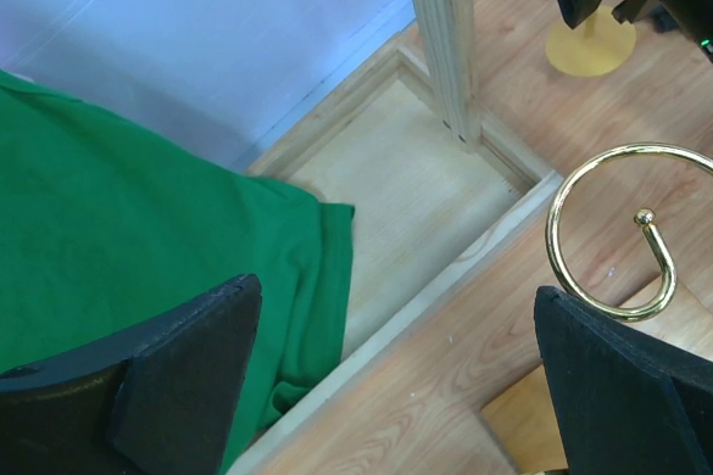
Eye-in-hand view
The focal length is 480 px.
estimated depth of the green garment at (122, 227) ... 32.7 centimetres
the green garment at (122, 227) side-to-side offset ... left by 19.2 centimetres
